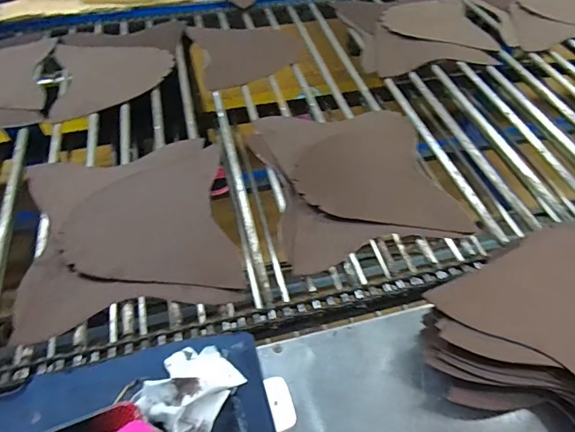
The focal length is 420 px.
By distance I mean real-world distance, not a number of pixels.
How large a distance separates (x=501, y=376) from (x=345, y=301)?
0.188m

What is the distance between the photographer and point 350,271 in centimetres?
56.0

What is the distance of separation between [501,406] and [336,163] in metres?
0.403

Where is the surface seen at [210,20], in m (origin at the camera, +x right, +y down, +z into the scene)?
(-0.183, -0.465, 1.000)

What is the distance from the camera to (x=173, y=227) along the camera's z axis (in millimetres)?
588

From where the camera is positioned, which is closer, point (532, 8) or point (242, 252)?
point (242, 252)

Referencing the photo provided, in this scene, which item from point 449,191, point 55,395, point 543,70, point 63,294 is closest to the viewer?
point 55,395

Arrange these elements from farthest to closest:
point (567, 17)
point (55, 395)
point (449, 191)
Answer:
point (567, 17)
point (449, 191)
point (55, 395)

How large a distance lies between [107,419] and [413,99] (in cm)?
72.9

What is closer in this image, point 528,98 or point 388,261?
point 388,261

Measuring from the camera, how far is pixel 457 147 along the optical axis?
718mm

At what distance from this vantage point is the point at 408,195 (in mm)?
641

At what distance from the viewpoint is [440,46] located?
92.9 centimetres

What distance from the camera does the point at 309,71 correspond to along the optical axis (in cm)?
86.1

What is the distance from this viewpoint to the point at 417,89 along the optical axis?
0.834m

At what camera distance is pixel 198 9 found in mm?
1017

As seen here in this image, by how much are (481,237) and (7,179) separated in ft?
2.309

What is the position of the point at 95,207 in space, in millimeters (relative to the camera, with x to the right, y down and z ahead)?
(-280, -12, 611)

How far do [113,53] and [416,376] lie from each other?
0.824m

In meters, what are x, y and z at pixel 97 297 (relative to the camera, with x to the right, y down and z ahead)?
(-0.236, 0.101, 0.523)

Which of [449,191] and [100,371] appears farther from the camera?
[449,191]

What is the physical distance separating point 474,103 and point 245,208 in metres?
0.505

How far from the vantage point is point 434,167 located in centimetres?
68.2
